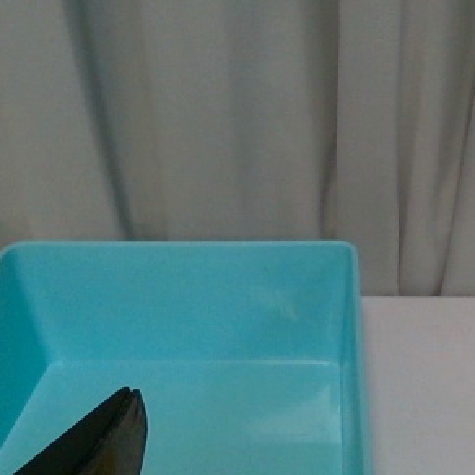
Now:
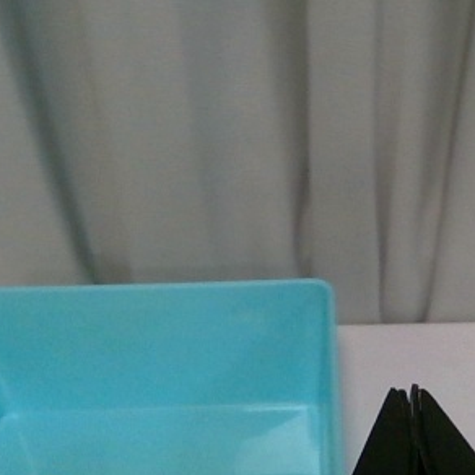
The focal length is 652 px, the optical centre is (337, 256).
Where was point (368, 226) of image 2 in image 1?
[389, 201]
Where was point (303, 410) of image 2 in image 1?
[328, 367]
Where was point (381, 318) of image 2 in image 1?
[398, 290]
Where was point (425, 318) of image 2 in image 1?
[439, 291]
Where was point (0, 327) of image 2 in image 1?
[52, 281]
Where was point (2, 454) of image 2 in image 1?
[49, 398]
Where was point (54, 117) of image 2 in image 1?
[106, 92]
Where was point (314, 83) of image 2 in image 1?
[343, 64]
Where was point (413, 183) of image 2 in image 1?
[432, 160]
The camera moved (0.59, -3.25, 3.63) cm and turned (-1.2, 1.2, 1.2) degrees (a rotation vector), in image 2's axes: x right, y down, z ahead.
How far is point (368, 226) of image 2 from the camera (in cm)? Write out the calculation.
In image 1: (389, 201)
Lens distortion: small
Corrected for the turn = (389, 201) rotated by (1.2, -1.2, -1.2) degrees = (374, 186)
Shift in y = 186 - 226 = -40 px
Pixels from centre = 186 - 256 = -70 px
Depth = (focal length × move down - pixels from centre × move ahead) / shift = (652 × (-3.25) - (-70) × 3.63) / (-40) = (-2119 - (-254.1)) / (-40) = -1864.9 / (-40) = 46.6 cm
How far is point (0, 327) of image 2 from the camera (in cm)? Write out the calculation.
In image 1: (52, 281)
Lens distortion: small
Corrected for the turn = (52, 281) rotated by (1.2, -1.2, -1.2) degrees = (36, 274)
Shift in y = 274 - 327 = -53 px
Pixels from centre = 274 - 256 = 18 px
Depth = (focal length × move down - pixels from centre × move ahead) / shift = (652 × (-3.25) - 18 × 3.63) / (-53) = (-2119 - 65.34) / (-53) = -2184.34 / (-53) = 41.2 cm
